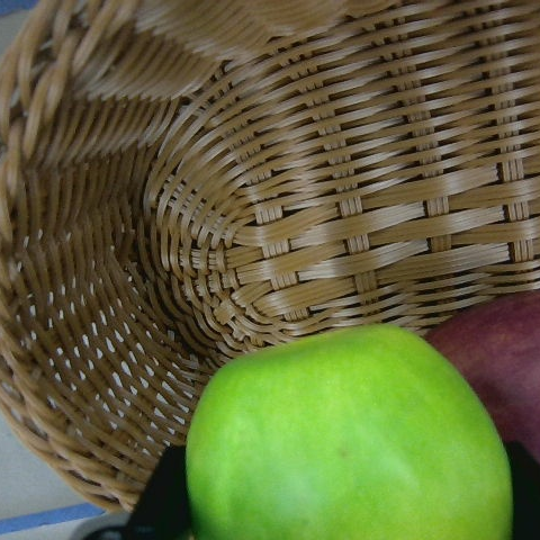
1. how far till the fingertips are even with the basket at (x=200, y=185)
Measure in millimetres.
50mm.
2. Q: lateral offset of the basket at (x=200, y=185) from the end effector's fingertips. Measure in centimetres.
Left: 5.1cm.
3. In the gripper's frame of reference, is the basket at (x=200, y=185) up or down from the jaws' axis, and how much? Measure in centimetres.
Up: 8.5cm.
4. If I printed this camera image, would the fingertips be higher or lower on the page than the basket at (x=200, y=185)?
Lower.
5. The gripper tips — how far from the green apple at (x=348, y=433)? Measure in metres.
0.044m.
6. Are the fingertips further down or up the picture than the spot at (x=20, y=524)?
Up.
